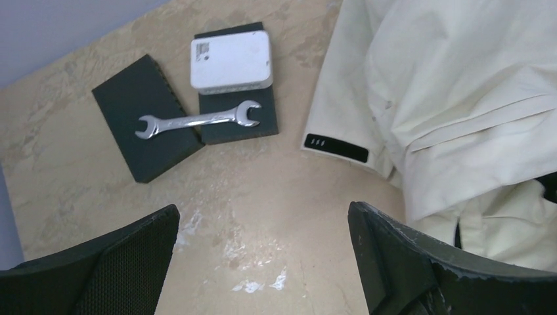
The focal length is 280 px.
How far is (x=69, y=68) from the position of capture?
1.448ft

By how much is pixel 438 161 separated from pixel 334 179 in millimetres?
135

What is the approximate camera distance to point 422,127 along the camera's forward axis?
28.2 cm

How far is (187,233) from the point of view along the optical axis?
0.377m

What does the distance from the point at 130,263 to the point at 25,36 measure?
47.2 cm

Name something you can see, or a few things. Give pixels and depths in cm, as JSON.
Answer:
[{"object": "white square box", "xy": [232, 60], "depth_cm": 35.7}, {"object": "silver open-ended wrench", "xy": [198, 119], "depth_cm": 36.8}]

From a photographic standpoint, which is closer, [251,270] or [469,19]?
[469,19]

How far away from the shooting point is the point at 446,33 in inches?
9.65

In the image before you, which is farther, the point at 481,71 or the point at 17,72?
the point at 17,72

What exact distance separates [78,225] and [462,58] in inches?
19.99

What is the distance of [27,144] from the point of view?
42.9 cm

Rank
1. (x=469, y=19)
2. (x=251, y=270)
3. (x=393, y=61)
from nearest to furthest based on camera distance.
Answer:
(x=469, y=19) < (x=393, y=61) < (x=251, y=270)

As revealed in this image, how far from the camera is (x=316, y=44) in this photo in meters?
0.399

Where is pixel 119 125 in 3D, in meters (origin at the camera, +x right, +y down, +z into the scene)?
(-0.223, -0.046, 0.386)

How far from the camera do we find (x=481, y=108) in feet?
0.833

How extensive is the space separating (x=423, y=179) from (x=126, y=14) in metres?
0.471

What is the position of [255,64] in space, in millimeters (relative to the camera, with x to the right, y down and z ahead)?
(-33, -117, 352)

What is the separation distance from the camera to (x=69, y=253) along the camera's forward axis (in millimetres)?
83
